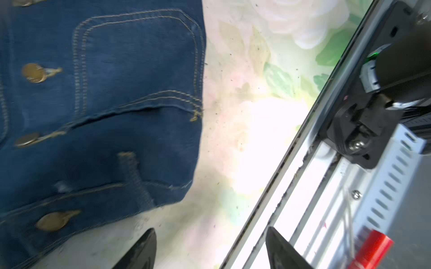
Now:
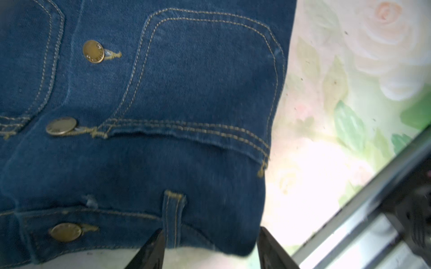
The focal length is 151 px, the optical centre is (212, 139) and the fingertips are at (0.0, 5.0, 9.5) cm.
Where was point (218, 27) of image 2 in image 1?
[140, 25]
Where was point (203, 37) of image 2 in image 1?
[130, 36]
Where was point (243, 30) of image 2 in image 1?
[162, 21]
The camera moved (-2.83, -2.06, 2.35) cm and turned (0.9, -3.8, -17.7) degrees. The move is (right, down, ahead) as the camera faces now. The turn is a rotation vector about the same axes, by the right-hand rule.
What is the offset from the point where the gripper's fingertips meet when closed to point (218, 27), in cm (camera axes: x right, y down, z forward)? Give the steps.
Same point in image 1: (140, 25)
Lens distortion: small
Without the rotation = (140, 25) rotated by (-0.9, 3.8, 17.7) degrees = (189, 17)
Shift in x = 189 − 218 = -29 px
Pixels from centre = 189 − 212 = -23 px
Depth = (focal length × move right − pixels from centre × move ahead) / shift = (151 × (-2.83) − (-23) × 2.35) / (-29) = (-427.33 − (-54.05)) / (-29) = -373.28 / (-29) = 12.9 cm
Right of the camera ≈ 0.5 cm
Down from the camera ≈ -9.0 cm
From the fingertips = (right, down, depth) − fingertips = (0.5, -9.0, 12.9) − (0.0, 5.0, 9.5) = (0.5, -14.0, 3.4) cm
Between the fingers? no
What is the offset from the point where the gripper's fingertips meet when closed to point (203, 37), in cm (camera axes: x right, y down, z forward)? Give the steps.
Same point in image 1: (130, 36)
Lens distortion: small, but non-square pixels can throw off triangulation
Depth ≈ 12.3 cm
Right of the camera ≈ -0.7 cm
Down from the camera ≈ -7.8 cm
From the fingertips = (right, down, depth) − fingertips = (-0.7, -7.8, 12.3) − (0.0, 5.0, 9.5) = (-0.7, -12.8, 2.8) cm
Between the fingers? no
